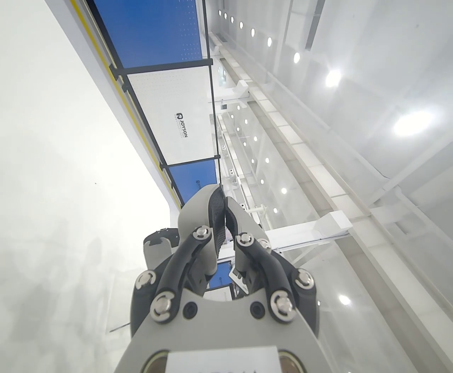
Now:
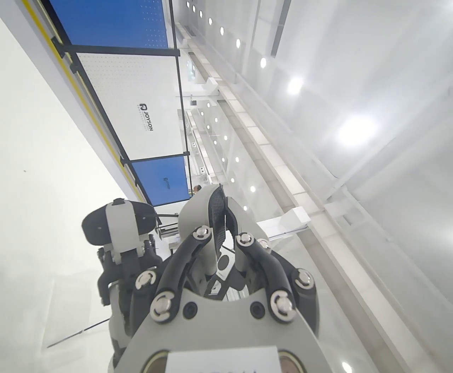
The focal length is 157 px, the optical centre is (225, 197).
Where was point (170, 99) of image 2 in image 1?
[203, 106]
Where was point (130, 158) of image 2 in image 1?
[167, 163]
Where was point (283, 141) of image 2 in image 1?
[319, 138]
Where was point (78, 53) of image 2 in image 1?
[128, 75]
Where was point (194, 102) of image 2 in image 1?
[225, 106]
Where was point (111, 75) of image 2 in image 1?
[153, 89]
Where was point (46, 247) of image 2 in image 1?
[109, 246]
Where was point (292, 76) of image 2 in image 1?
[331, 67]
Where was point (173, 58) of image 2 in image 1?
[207, 67]
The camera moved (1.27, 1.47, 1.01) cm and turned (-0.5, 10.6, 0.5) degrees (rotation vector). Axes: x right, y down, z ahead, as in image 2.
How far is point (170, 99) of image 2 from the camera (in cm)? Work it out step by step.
Same point in image 1: (203, 106)
Lens distortion: small
Without the rotation = (203, 106) rotated by (0.5, -10.6, -0.5) degrees = (171, 100)
Shift in x = 171 − 170 = 1 px, too small to triangulate
Depth ≈ 210.4 cm
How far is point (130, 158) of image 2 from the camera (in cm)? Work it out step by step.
Same point in image 1: (167, 163)
Lens distortion: small
Without the rotation = (167, 163) rotated by (0.5, -10.6, -0.5) degrees = (131, 159)
Shift in x = 131 − 130 = 1 px, too small to triangulate
Depth ≈ 255.5 cm
